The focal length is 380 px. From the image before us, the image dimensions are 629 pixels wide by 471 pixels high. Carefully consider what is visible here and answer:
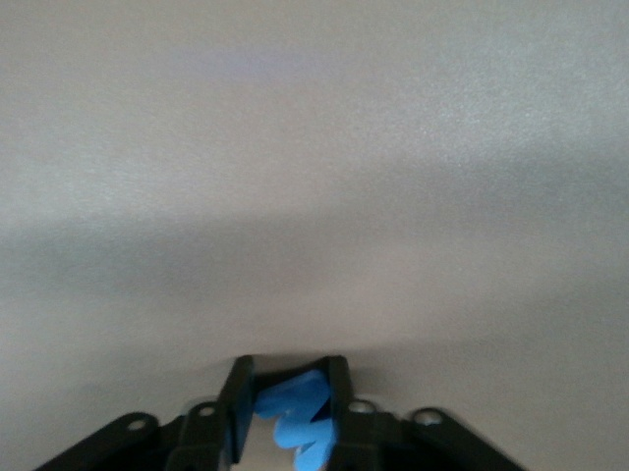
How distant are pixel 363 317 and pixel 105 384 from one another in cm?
11.5

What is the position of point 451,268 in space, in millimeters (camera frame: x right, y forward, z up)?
(54, 151, -13)

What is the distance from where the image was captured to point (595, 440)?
0.158 metres

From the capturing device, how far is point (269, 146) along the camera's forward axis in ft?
0.487

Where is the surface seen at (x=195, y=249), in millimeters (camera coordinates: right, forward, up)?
(-49, 155, -5)

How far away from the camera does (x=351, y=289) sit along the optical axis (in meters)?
0.154

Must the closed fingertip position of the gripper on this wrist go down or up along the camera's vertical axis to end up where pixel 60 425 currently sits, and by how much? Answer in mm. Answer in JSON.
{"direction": "down", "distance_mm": 24}

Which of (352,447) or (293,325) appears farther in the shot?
(293,325)

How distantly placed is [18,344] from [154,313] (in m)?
0.063

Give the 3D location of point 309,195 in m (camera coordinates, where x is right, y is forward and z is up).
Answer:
(-0.003, 0.150, 0.016)

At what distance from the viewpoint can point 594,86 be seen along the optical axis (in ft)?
0.463

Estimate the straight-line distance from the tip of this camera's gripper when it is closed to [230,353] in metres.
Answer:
0.028

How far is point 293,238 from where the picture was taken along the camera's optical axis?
0.152 m

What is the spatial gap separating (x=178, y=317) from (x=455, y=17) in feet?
0.525

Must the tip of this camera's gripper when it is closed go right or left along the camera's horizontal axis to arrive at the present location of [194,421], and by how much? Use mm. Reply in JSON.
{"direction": "left", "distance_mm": 25}

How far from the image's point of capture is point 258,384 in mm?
160

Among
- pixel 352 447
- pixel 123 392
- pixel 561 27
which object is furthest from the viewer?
pixel 123 392

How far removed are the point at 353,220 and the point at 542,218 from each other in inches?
2.90

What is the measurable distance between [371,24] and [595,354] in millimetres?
158

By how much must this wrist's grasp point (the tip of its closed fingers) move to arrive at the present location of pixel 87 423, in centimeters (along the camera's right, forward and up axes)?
(-9.0, 0.3, -2.3)

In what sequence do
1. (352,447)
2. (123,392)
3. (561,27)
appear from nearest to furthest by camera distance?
(352,447) < (561,27) < (123,392)

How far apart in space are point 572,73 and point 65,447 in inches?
10.28

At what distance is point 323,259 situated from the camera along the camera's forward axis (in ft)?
0.502

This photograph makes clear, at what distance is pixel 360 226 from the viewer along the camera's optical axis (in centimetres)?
15.1

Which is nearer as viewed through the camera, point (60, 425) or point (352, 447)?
point (352, 447)

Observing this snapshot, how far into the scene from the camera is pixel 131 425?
10.6cm

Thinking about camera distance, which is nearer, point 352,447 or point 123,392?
point 352,447
